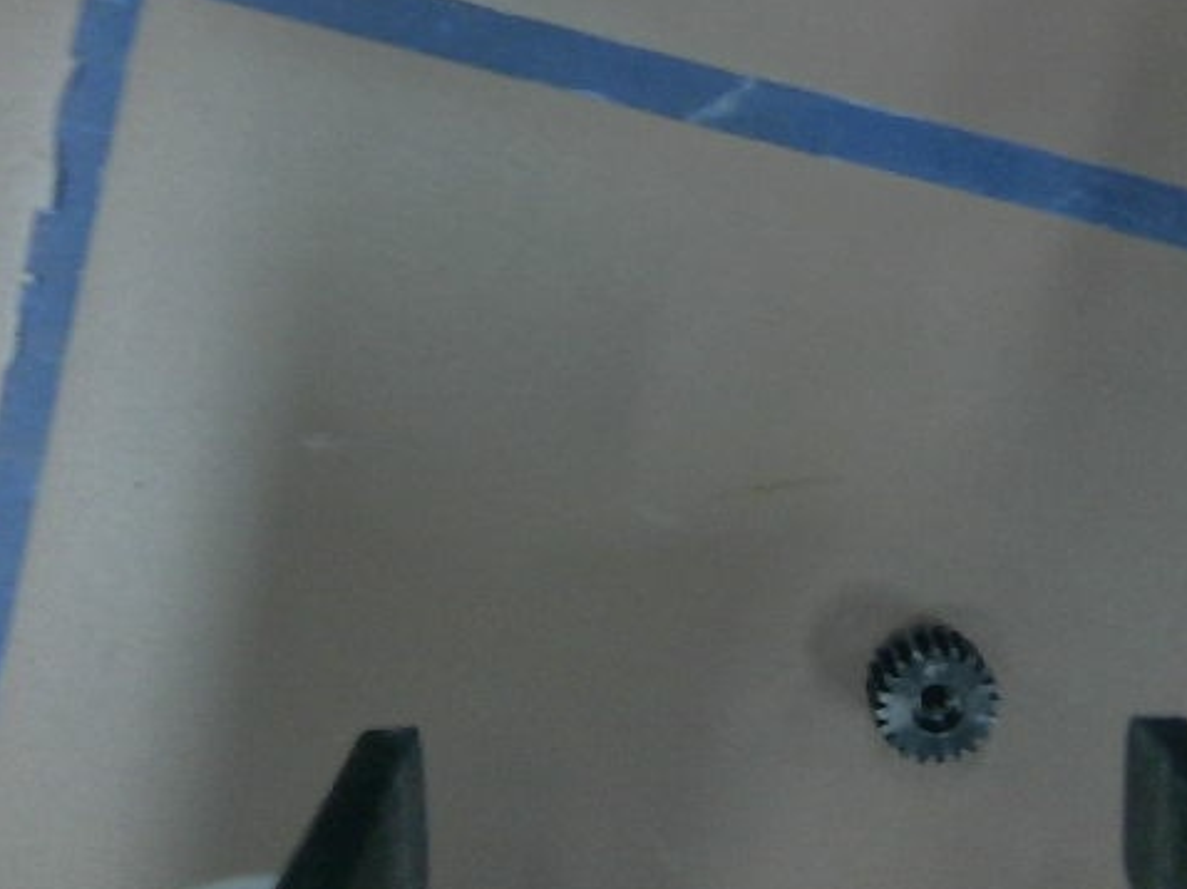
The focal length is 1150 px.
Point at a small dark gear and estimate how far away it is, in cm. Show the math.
Location: (932, 684)
Edges: (909, 631), (956, 757)
Apparent span = √((956 - 909)² + (757 - 631)²) = 134 px
Actual span ≈ 2.3 cm
Distance from the camera = focal length × actual span / apparent span = 1150 × 2.3 / 134 = 19.7 cm
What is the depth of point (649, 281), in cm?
18.7
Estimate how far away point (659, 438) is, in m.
0.190
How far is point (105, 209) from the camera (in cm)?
18.4
